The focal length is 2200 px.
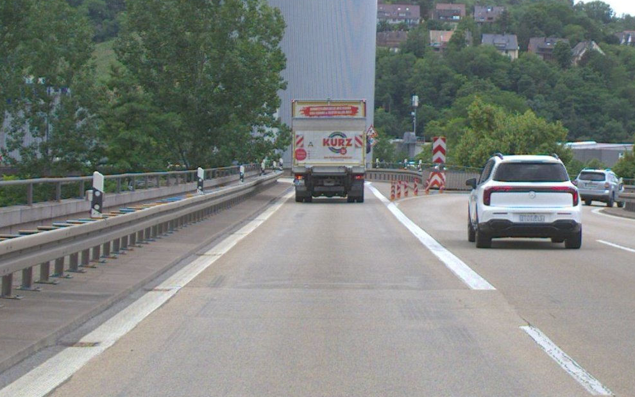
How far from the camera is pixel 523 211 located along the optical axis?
123 ft

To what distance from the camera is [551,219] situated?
37.6 meters

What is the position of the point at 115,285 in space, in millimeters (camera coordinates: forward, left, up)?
(25092, 2295, -975)

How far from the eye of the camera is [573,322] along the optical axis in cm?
2089

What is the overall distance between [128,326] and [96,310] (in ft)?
2.56

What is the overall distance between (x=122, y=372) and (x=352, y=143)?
59085 millimetres

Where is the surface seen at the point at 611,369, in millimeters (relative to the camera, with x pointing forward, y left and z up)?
(15980, -2142, -1238)

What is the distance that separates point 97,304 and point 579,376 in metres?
7.15

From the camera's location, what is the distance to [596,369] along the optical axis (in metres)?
16.0

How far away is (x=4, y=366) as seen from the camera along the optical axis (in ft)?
49.1

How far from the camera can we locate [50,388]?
566 inches

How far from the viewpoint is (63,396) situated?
1388 cm

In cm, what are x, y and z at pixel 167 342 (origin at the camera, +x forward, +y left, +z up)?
(1820, 124, -118)

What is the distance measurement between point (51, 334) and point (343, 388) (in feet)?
12.8

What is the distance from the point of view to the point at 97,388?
14413 mm

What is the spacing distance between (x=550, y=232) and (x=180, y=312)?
1685cm

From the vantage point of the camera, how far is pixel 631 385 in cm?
1487
